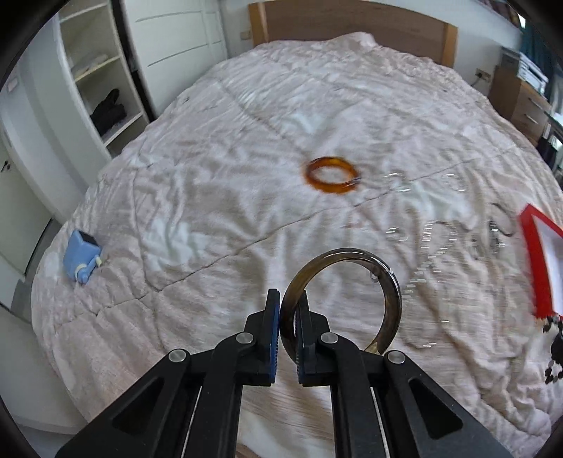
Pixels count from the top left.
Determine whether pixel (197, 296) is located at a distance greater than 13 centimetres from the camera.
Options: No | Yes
Yes
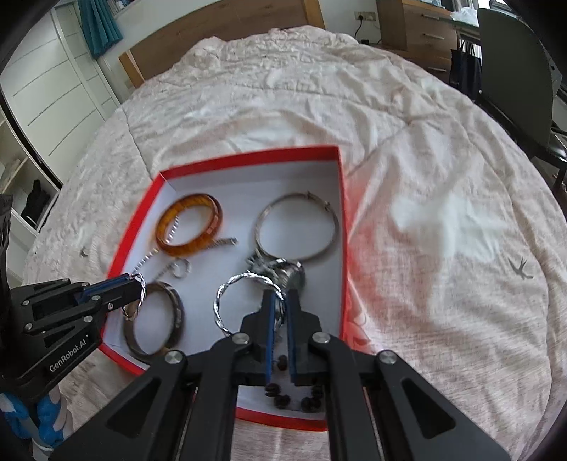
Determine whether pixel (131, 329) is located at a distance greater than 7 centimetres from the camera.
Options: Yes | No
Yes
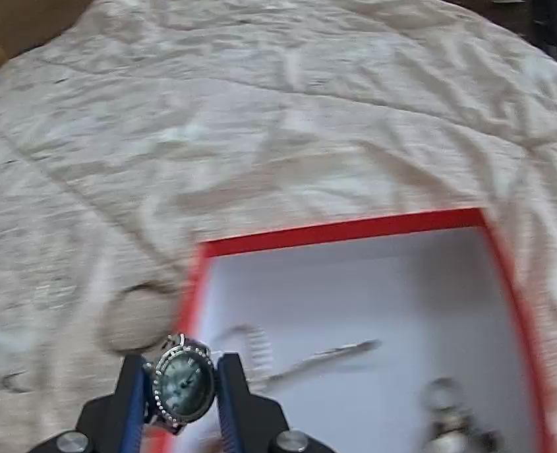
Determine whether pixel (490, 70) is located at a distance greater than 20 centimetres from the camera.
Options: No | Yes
Yes
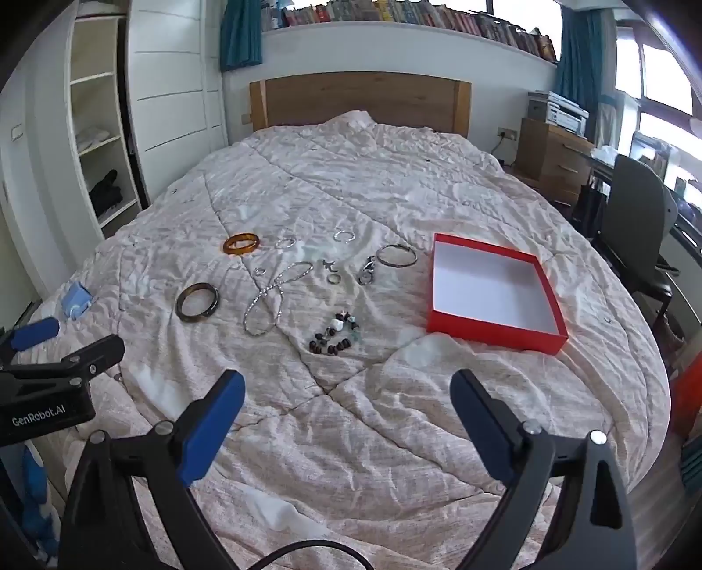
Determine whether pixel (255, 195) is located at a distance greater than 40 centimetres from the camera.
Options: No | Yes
Yes
